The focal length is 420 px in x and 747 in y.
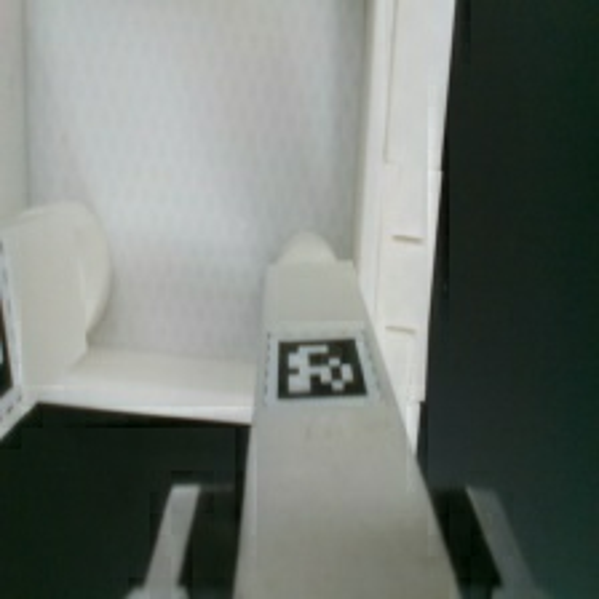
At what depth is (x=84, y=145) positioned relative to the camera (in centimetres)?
17.9

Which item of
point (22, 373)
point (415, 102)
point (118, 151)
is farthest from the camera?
point (118, 151)

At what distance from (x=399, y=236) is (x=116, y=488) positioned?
14.6 centimetres

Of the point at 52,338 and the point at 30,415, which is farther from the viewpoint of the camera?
the point at 30,415

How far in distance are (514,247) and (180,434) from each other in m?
0.160

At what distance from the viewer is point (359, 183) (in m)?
0.171

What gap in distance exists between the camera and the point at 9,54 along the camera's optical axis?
165 mm

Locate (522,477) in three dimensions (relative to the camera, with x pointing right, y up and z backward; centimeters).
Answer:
(10.4, -4.9, -20.2)

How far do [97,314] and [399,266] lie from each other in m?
0.123

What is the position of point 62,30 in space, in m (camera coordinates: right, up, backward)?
(-0.099, 0.061, -0.174)

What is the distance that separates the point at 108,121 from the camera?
0.585ft

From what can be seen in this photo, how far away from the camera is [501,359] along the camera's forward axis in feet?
0.641

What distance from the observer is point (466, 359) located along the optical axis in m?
0.195

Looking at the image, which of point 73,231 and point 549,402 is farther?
point 549,402

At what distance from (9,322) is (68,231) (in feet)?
0.126

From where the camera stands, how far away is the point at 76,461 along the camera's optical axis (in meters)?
0.199

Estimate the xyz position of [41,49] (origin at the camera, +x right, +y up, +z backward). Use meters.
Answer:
(-0.108, 0.057, -0.175)

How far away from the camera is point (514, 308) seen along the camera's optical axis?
0.633 ft

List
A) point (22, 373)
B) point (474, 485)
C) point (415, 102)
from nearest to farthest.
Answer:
point (22, 373) < point (415, 102) < point (474, 485)

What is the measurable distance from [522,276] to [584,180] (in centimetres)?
3.5

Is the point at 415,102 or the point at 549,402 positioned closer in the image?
the point at 415,102

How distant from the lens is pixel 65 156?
0.180m

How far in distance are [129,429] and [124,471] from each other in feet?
0.041
